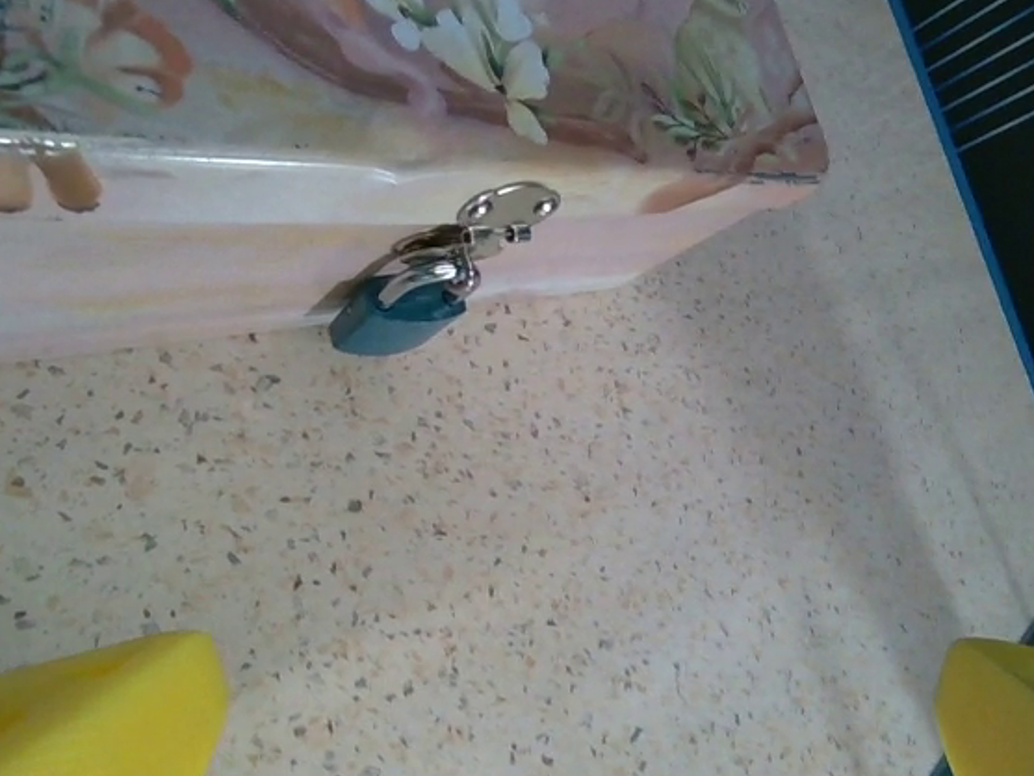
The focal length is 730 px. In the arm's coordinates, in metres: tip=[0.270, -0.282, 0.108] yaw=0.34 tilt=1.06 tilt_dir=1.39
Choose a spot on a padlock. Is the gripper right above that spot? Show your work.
Padlock: pixel (398, 314)
Where the gripper would land: (297, 681)
Gap right in the image ≈ -0.004 m
Gap up in the image ≈ 0.076 m
Image right, in the arm's axes = (cos(yaw), sin(yaw)) = (cos(0.34), sin(0.34)) = (0.943, 0.333)
Image up, in the arm's axes = (-sin(yaw), cos(yaw)) = (-0.333, 0.943)
Move = gap right × image right + gap up × image up = -0.004 × (0.943, 0.333) + 0.076 × (-0.333, 0.943) = (-0.029, 0.070) m
New position = tip + move = (0.270, -0.282) + (-0.029, 0.070) = (0.241, -0.212) m
Distance to move = √((-0.029)² + 0.070²) = 0.076 m
Lined up (within 0.02 m)? 0.076 ≥ 0.02, so no
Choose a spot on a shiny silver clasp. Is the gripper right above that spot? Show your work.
Shiny silver clasp: pixel (504, 206)
Where the gripper would land: (297, 681)
Gap right in the image ≈ -0.004 m
Gap up in the image ≈ 0.081 m
Image right, in the arm's axes = (cos(yaw), sin(yaw)) = (cos(0.34), sin(0.34)) = (0.943, 0.333)
Image up, in the arm's axes = (-sin(yaw), cos(yaw)) = (-0.333, 0.943)
Move = gap right × image right + gap up × image up = -0.004 × (0.943, 0.333) + 0.081 × (-0.333, 0.943) = (-0.031, 0.075) m
New position = tip + move = (0.270, -0.282) + (-0.031, 0.075) = (0.239, -0.207) m
Distance to move = √((-0.031)² + 0.075²) = 0.081 m
Lined up (within 0.02 m)? 0.081 ≥ 0.02, so no
